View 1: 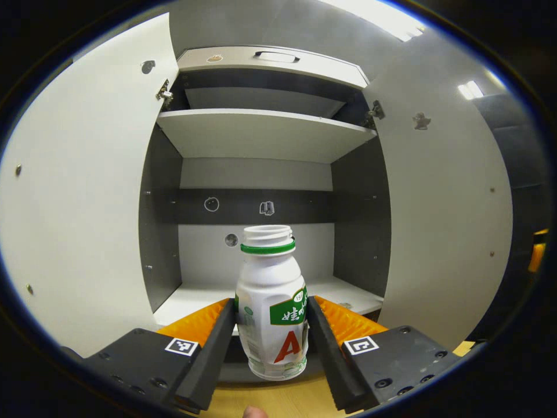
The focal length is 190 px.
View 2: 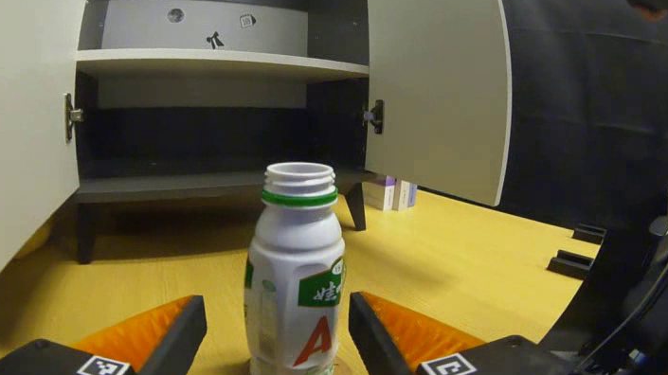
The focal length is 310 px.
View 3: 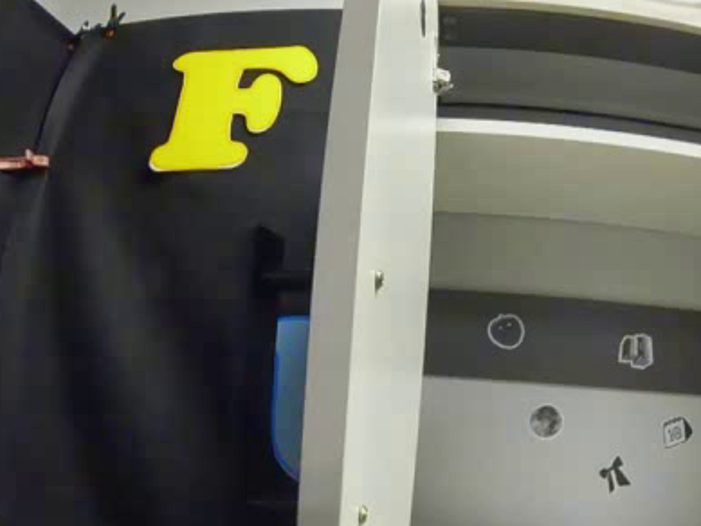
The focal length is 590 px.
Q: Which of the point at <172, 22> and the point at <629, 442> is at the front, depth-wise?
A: The point at <629, 442>
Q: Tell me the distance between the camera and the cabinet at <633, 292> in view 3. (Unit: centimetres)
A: ~68.0 cm
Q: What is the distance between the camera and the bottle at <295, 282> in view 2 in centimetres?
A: ~15.6 cm
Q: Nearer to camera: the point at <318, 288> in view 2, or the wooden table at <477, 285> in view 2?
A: The point at <318, 288> in view 2
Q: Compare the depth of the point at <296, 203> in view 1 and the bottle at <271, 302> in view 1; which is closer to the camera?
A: The bottle at <271, 302> in view 1
